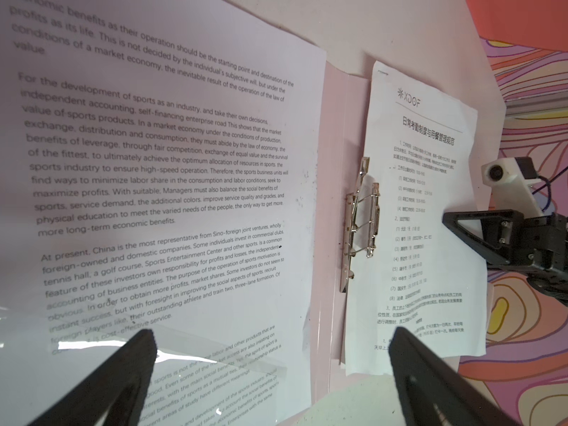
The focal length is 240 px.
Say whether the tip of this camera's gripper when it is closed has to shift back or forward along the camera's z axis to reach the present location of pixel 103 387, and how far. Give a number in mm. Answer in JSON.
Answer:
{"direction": "back", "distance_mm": 30}

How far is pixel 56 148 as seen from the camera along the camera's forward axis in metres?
0.102

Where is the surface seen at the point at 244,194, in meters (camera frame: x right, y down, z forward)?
(-0.029, -0.013, 0.169)

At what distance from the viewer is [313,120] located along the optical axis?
204 mm

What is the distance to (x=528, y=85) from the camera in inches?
24.11

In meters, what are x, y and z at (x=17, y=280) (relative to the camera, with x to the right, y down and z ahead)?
(-0.119, 0.028, 0.099)

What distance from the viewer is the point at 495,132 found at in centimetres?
60.7

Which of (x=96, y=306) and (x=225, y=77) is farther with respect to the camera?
(x=225, y=77)

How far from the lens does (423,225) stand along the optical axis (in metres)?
0.324

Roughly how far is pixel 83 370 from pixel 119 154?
107 millimetres

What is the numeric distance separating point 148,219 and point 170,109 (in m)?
0.060

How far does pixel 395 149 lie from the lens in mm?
282

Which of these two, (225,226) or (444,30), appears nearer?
(225,226)

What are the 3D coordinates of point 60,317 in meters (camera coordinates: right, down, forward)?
(-0.110, 0.048, 0.111)

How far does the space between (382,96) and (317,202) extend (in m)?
0.141

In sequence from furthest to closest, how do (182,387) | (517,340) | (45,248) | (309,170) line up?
(517,340) > (309,170) > (182,387) > (45,248)

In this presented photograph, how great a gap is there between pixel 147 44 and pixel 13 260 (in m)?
0.115

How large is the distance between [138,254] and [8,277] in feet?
0.166

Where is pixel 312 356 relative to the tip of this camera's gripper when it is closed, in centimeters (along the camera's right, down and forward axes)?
(3.5, 8.4, 14.7)

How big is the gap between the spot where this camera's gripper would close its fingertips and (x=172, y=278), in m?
0.080

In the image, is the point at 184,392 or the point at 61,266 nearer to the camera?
the point at 61,266

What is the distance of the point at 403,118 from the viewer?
29.0 cm

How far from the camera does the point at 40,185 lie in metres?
0.100

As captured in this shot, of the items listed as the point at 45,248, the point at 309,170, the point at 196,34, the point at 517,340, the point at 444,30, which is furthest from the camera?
the point at 517,340

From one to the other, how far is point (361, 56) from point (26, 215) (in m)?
0.276

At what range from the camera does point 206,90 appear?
14.3 cm

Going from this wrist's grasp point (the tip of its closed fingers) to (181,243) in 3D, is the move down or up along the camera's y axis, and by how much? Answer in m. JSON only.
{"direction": "up", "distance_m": 0.032}
